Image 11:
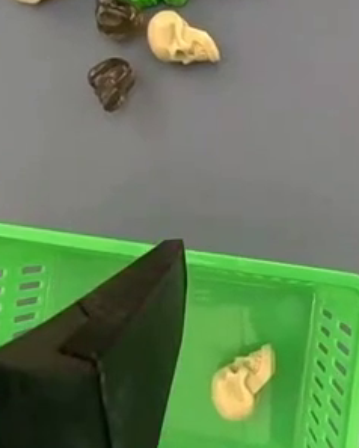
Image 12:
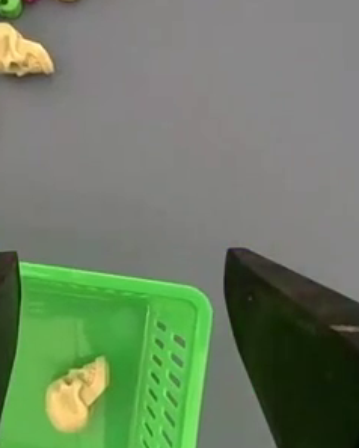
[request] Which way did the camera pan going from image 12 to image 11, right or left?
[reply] left
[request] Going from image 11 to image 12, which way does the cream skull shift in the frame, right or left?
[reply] left
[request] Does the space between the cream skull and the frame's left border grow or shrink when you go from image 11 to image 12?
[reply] shrink
